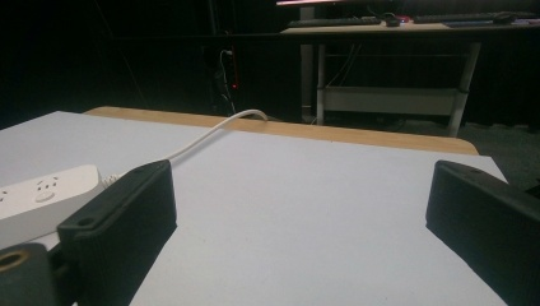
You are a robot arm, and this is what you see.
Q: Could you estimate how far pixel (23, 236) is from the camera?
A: I'd say 25.4 centimetres.
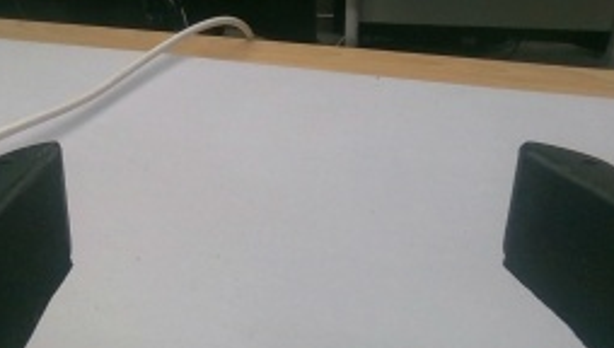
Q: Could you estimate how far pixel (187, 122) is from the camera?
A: I'd say 35.3 centimetres.
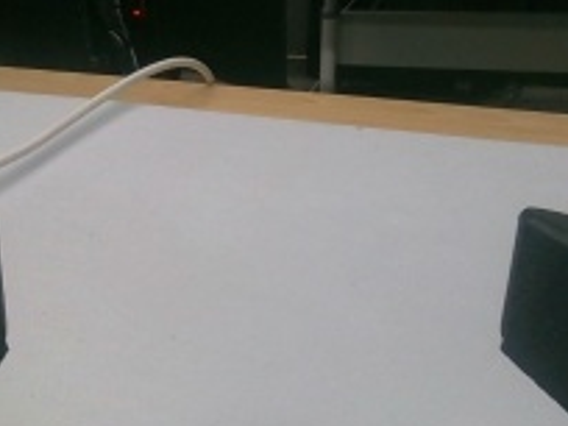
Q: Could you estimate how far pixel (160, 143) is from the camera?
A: I'd say 39.2 centimetres.
